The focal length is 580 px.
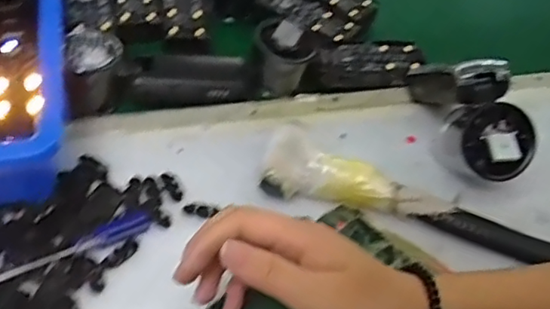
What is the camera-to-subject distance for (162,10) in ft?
1.884

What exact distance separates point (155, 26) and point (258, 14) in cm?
10.7

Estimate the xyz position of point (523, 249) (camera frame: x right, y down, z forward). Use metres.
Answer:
(0.183, 0.070, 0.425)

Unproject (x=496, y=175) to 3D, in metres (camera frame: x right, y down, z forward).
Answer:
(0.164, 0.016, 0.427)

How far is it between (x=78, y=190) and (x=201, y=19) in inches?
8.98

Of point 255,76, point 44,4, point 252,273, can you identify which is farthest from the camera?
point 255,76

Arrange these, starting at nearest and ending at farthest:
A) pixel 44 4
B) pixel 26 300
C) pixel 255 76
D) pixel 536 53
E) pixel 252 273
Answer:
pixel 252 273 < pixel 26 300 < pixel 44 4 < pixel 255 76 < pixel 536 53

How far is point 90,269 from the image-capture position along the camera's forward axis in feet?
1.302

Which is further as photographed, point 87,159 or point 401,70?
point 401,70

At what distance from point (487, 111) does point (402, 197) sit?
3.53 inches

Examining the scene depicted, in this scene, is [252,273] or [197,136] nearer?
[252,273]

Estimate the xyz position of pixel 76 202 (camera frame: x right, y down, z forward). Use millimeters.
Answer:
(-147, 36, 429)

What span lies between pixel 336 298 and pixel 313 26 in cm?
35.2

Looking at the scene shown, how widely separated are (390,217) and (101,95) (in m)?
0.268

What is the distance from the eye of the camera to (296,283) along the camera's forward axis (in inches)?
11.14

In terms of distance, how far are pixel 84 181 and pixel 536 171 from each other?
36.0cm

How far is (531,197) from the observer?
459mm

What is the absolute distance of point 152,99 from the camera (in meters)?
0.527

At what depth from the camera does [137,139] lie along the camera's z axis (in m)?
0.479

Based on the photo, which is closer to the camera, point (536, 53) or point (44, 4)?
point (44, 4)

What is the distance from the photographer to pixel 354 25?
0.591 m

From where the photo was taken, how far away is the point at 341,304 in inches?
11.23

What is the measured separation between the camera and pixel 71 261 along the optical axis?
39.7 cm
